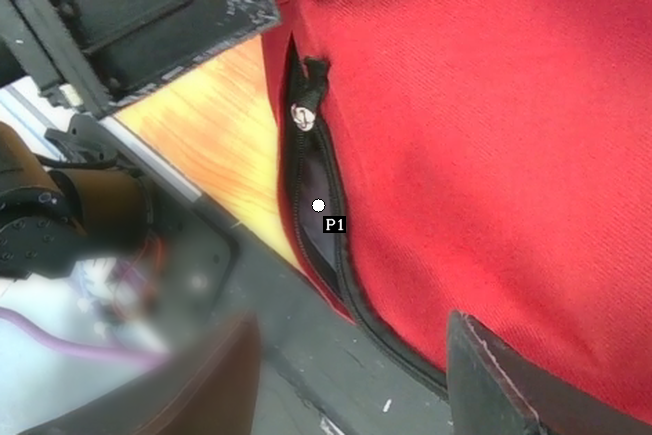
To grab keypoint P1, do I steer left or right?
Hmm, left.

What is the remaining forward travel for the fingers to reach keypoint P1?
Close to 12.0 cm.

